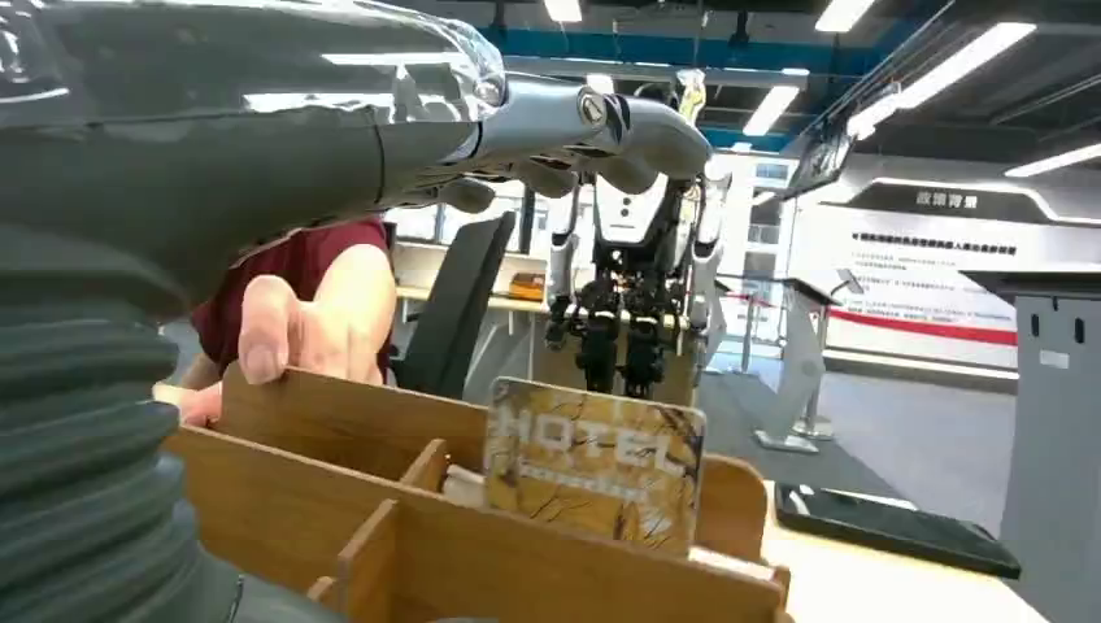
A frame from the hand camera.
Question: Before the grasp: does the gold-patterned card at pixel [593, 454] fit within a 2in grip aperture? True or false?
Answer: true

Question: Give the true size of the gold-patterned card at pixel [593, 454] along its longest axis. Round it.
Answer: It measures roughly 2in.

Question: Quick one: depth of the gold-patterned card at pixel [593, 454]? Round it.
Answer: The depth is 5in.

